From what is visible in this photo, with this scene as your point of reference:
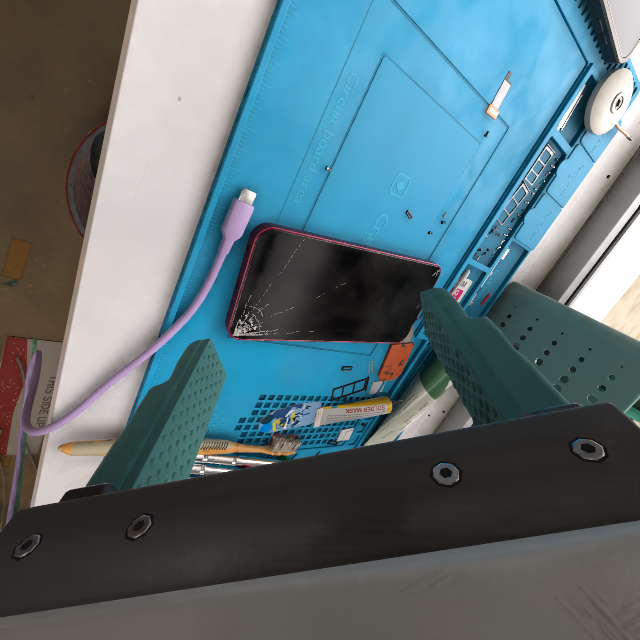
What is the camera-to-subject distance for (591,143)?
300mm

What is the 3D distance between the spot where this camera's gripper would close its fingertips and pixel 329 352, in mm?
142

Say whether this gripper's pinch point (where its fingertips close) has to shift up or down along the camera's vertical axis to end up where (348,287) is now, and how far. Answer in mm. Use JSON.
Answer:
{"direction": "up", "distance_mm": 29}

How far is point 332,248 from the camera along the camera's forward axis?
0.227 metres

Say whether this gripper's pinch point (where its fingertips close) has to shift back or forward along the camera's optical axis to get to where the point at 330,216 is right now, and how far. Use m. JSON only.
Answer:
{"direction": "forward", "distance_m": 0.071}

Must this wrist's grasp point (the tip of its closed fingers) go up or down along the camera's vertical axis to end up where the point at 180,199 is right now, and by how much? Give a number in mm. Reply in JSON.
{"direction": "up", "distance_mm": 66}

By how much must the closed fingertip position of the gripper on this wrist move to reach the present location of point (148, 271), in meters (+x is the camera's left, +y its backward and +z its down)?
(0.089, -0.039, -0.032)

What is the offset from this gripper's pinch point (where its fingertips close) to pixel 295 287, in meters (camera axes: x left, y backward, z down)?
(0.015, -0.077, -0.027)

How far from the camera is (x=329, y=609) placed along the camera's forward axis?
0.043 m

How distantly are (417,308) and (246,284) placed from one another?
6.08 inches

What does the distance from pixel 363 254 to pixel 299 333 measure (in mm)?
69

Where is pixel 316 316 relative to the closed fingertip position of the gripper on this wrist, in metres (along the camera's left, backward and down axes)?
(0.002, -0.100, -0.009)

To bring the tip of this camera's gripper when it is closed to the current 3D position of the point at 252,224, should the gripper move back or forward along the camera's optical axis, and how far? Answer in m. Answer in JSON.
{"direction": "forward", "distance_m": 0.050}

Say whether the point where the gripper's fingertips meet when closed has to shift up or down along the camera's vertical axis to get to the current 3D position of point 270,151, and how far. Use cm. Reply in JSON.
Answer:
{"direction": "up", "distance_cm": 9.2}

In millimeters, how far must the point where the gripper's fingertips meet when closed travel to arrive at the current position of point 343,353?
152

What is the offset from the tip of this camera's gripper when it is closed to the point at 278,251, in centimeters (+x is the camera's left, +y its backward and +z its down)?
(2.3, -5.7, -4.6)

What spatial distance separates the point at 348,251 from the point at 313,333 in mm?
64

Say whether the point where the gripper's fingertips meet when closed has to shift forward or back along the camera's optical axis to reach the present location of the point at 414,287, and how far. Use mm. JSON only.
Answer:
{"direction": "forward", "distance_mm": 134}

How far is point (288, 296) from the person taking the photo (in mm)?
231

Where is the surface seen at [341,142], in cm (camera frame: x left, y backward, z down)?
(-1.2, -20.2, -9.8)
